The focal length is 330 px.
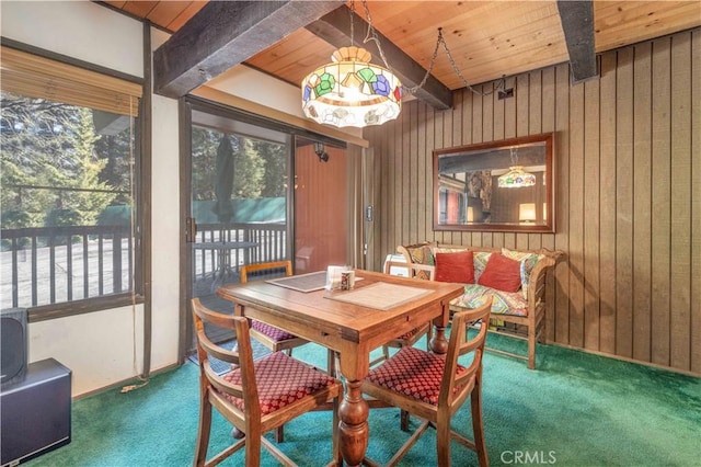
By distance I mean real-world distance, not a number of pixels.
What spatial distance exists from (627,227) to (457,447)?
2.32 meters

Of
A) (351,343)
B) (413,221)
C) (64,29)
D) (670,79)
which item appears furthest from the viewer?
(413,221)

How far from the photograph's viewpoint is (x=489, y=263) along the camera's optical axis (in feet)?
10.3

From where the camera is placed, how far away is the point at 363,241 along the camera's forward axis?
4.18 m

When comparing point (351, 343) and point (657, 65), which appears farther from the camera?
point (657, 65)

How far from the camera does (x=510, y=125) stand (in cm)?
324

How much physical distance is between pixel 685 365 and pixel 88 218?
4.45m

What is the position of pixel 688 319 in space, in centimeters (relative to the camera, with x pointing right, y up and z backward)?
(258, -66, -251)

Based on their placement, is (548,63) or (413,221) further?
(413,221)

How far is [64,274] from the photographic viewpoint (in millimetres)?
2092

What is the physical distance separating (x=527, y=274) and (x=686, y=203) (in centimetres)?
122

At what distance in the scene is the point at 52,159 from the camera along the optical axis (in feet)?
6.61

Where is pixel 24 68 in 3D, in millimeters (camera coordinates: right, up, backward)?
(-1829, 925, -1841)

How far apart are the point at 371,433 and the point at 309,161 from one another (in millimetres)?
2795

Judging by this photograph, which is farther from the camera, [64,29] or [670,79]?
[670,79]

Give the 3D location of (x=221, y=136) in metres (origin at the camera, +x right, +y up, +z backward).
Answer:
(-1.15, 0.87, -2.93)

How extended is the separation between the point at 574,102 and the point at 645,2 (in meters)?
0.85

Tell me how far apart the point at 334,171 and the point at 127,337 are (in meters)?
2.69

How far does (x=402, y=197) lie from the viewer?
4.08m

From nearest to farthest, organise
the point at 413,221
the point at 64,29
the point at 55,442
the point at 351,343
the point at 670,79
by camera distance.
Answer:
1. the point at 351,343
2. the point at 55,442
3. the point at 64,29
4. the point at 670,79
5. the point at 413,221

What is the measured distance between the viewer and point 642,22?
7.67 ft

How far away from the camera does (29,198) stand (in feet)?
6.37

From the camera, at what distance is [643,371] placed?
2525mm
